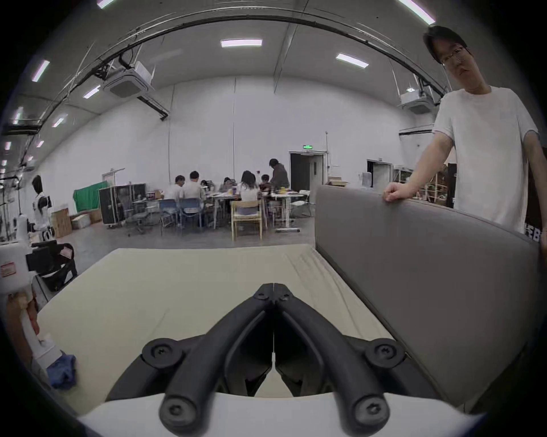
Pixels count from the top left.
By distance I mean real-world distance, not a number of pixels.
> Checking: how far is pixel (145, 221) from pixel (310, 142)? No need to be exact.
6.5 m
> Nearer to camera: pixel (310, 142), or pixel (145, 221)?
Pixel (145, 221)
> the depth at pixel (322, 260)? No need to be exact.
1.1 m
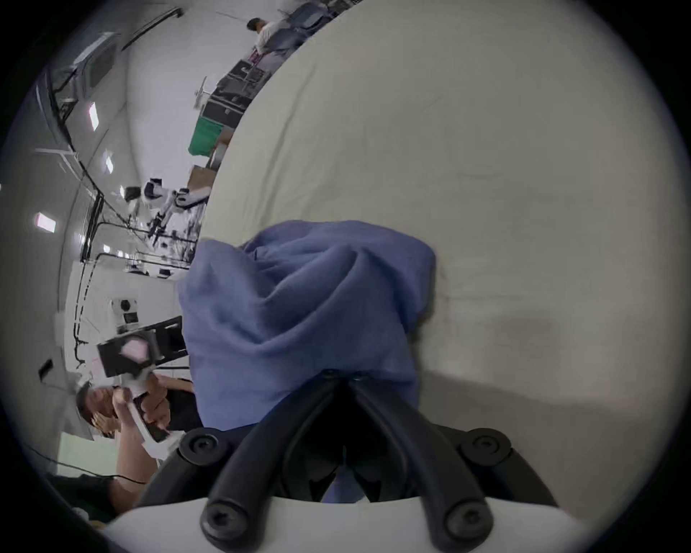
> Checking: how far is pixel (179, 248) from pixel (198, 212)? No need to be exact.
1.5 m
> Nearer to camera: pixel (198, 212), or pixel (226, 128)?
Pixel (198, 212)
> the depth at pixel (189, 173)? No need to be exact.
4.9 m
